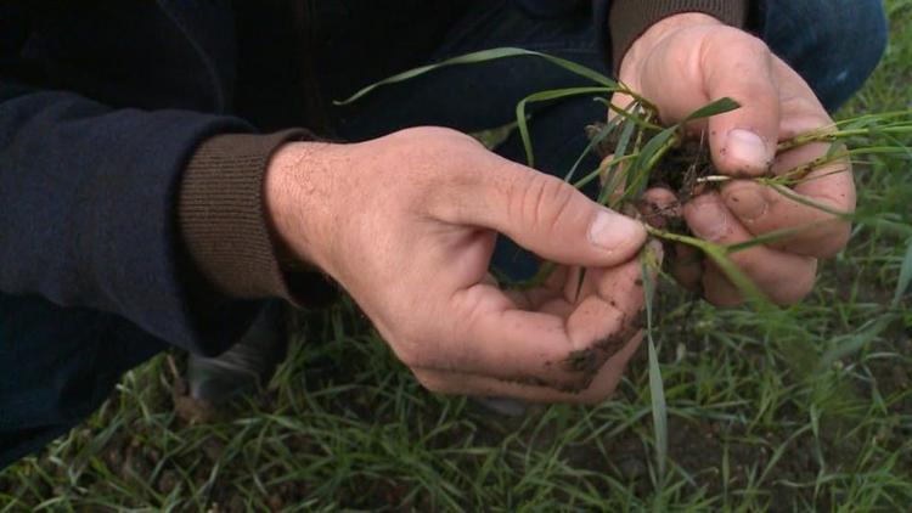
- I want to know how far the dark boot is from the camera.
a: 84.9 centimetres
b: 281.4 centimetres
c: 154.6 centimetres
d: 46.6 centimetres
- a
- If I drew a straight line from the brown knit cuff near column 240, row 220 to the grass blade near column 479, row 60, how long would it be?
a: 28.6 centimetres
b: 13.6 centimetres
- b
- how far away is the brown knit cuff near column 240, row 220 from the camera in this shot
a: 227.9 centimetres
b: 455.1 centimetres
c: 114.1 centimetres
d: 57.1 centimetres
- d
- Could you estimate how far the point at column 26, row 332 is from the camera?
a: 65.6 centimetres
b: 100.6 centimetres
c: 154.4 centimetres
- a
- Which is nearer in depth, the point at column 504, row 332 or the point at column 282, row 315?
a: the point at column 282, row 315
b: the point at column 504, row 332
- b
